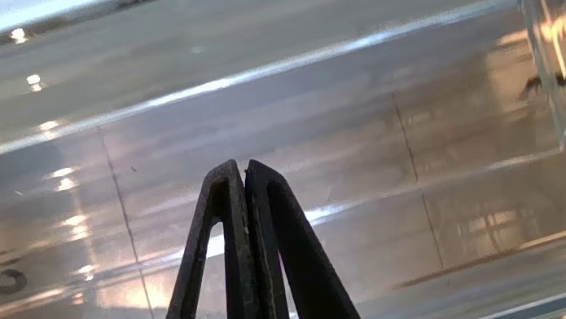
What's the depth to pixel (19,97)?
Approx. 298mm

What's the depth to pixel (111,65)?
Approx. 308mm

What's the depth to pixel (28,5)?
Approx. 282mm

What's the depth to pixel (281,51)?
Approx. 325mm

What's the depth to pixel (394,2)?
Approx. 337mm

What's the depth to pixel (261,52)?
Approx. 323mm

Pixel (19,97) to pixel (189,95), how far?
Approx. 103mm

Please verify whether the lens is less than 400mm from pixel (189,95).
Yes

